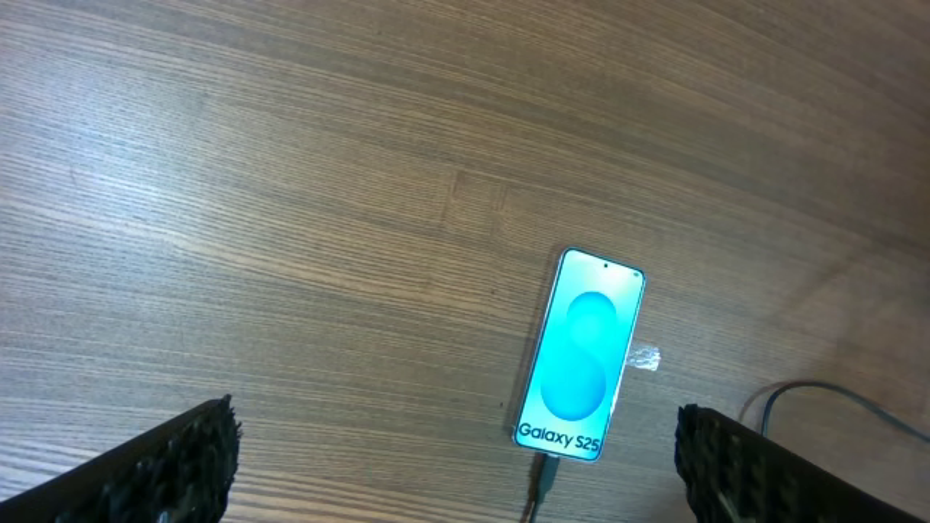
Q: what sideways move puts the gripper in line with the phone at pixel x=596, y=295, in millimeters?
A: right: 96
